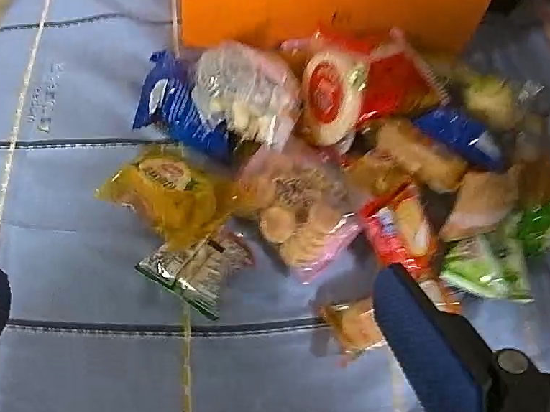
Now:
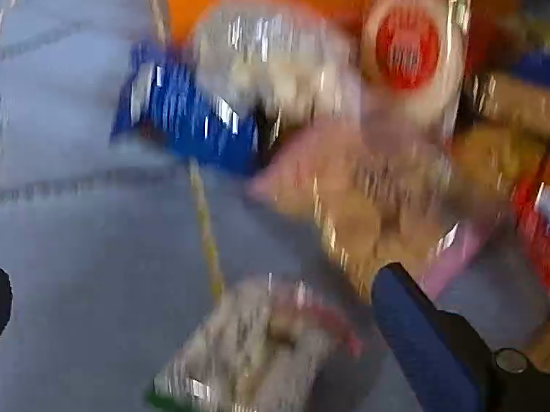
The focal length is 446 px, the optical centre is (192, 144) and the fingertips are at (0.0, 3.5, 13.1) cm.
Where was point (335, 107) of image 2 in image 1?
[268, 140]
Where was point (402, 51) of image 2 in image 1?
[322, 94]
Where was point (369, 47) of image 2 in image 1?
[306, 82]
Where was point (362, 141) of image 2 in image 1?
[285, 163]
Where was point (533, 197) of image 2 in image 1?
[377, 209]
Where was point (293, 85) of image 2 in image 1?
[246, 119]
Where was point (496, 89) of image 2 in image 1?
[386, 133]
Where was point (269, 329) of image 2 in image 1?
[210, 241]
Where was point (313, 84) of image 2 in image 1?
[258, 121]
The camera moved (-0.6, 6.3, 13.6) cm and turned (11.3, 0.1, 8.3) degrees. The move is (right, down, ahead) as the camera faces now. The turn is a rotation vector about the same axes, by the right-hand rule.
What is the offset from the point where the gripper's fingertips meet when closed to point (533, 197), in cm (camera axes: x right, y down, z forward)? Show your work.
In image 1: (377, 209)
Lens distortion: too large to triangulate
Depth ≈ 14.9 cm
Right of the camera ≈ 14.6 cm
Down from the camera ≈ 2.2 cm
From the fingertips = (right, down, depth) - fingertips = (14.6, 2.2, 14.9) - (0.0, 3.5, 13.1) = (14.6, -1.3, 1.8) cm
If I closed now, would that point be between the fingertips? no
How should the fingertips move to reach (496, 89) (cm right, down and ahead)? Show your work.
In image 1: (386, 133)
Lens distortion: too large to triangulate
Depth ≈ 20.6 cm
Right of the camera ≈ 17.0 cm
Down from the camera ≈ -3.1 cm
From the fingertips = (right, down, depth) - fingertips = (17.0, -3.1, 20.6) - (0.0, 3.5, 13.1) = (17.0, -6.6, 7.5) cm
If I closed now, would that point be between the fingertips? no
